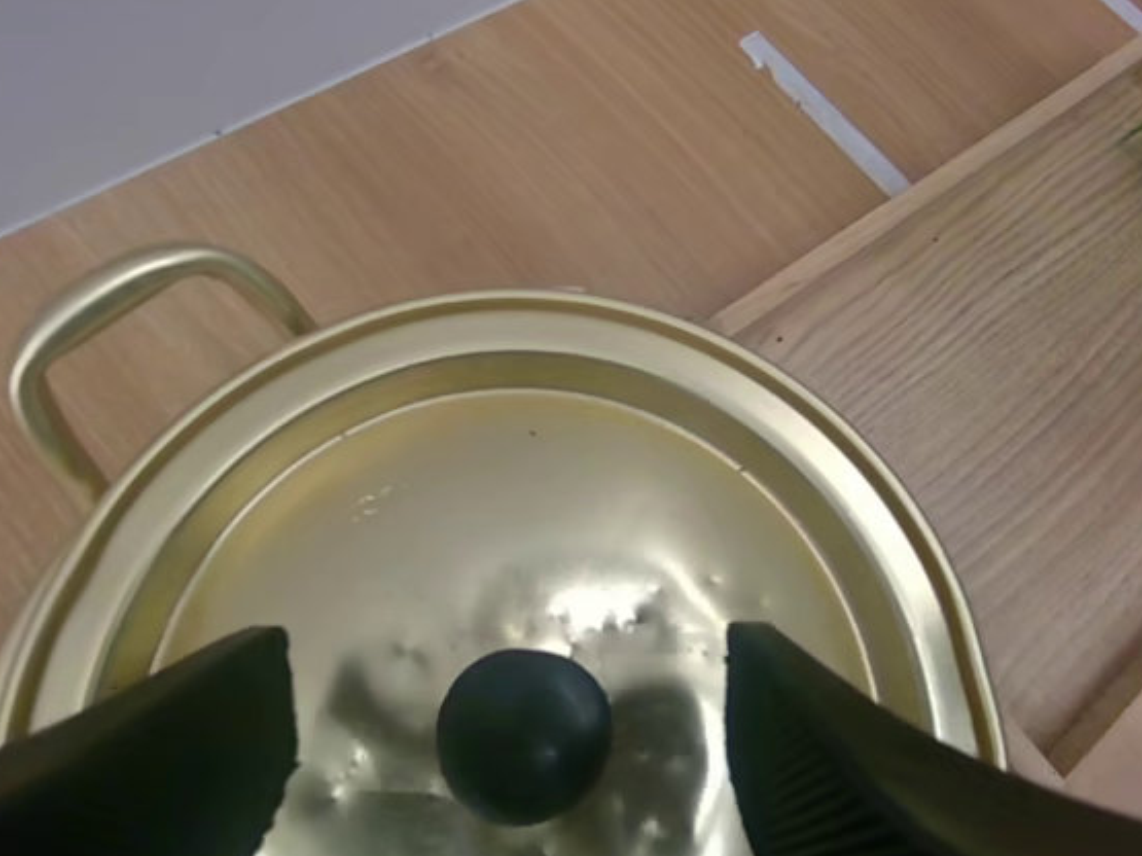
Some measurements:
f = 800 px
[request] Is the breadth of the lid knob seen at <525, 733> smaller than 6 centimeters?
[reply] yes
[request] Looking at this photo, what's the depth of the lid knob seen at <525, 733> in cm? Digits only.
[reply] 11.3
